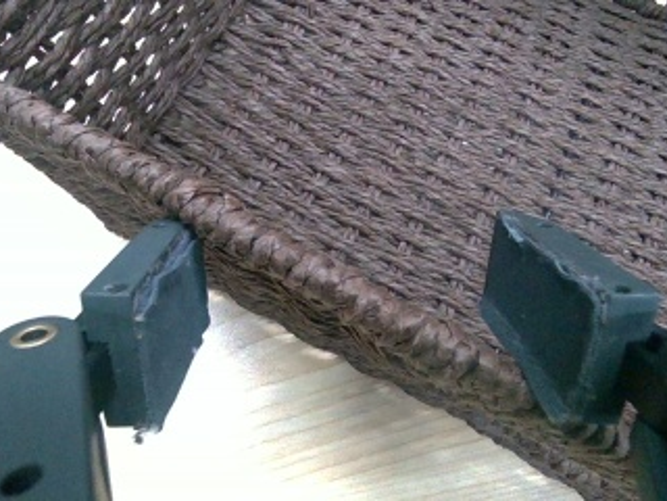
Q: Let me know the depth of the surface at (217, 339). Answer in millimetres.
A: From the lens, the surface at (217, 339) is about 194 millimetres away.
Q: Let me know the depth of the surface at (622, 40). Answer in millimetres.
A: From the lens, the surface at (622, 40) is about 255 millimetres away.
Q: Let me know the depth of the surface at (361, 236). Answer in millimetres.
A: From the lens, the surface at (361, 236) is about 206 millimetres away.
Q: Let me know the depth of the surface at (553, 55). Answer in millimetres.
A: From the lens, the surface at (553, 55) is about 249 millimetres away.
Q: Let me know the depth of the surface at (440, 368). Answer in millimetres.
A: From the lens, the surface at (440, 368) is about 88 millimetres away.
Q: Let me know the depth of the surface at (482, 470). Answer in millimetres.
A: From the lens, the surface at (482, 470) is about 183 millimetres away.
